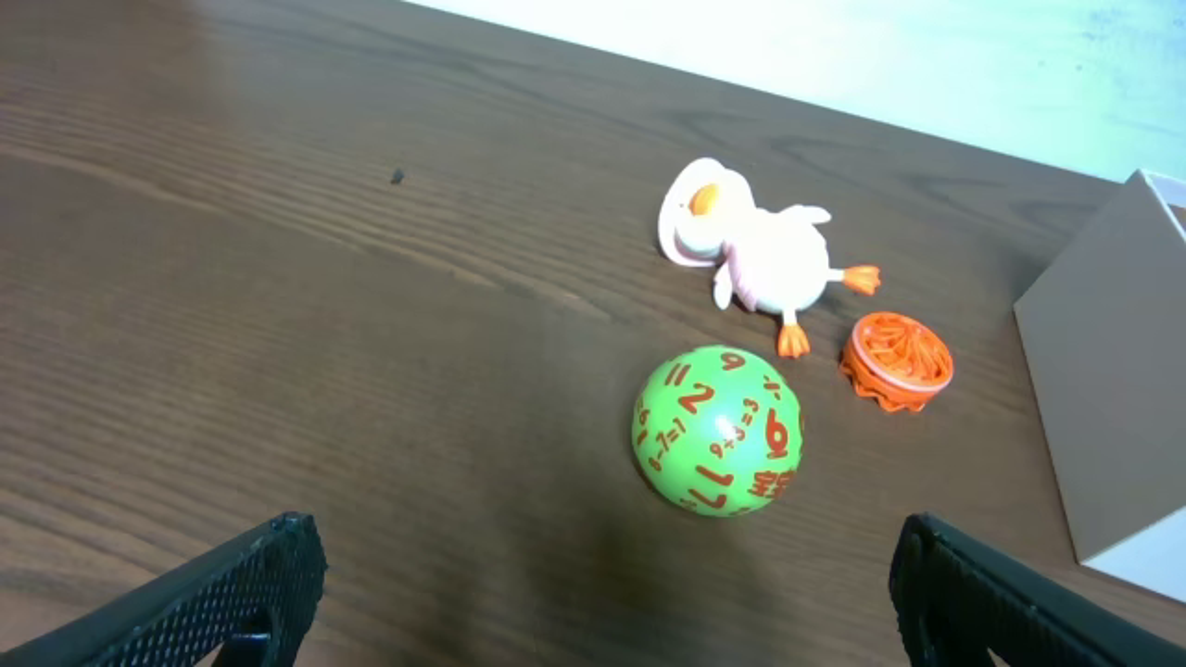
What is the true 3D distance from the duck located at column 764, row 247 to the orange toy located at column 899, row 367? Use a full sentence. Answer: The real-world distance between the duck located at column 764, row 247 and the orange toy located at column 899, row 367 is approximately 91 mm.
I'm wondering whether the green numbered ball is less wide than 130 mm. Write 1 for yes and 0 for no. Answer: 1
